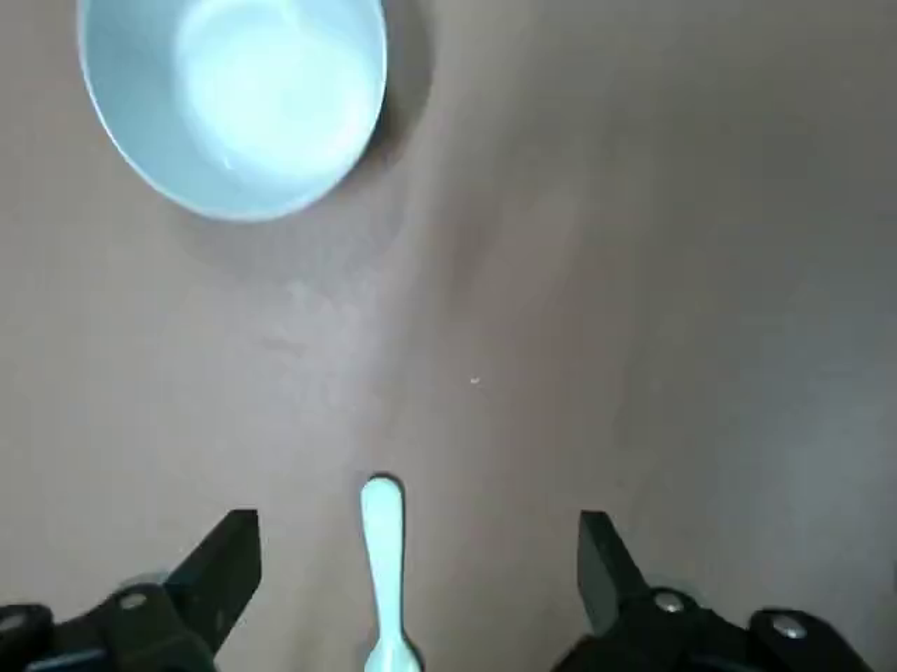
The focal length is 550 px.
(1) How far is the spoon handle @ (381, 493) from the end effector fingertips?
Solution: 17 cm
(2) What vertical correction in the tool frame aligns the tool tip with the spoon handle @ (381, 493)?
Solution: down: 6 cm
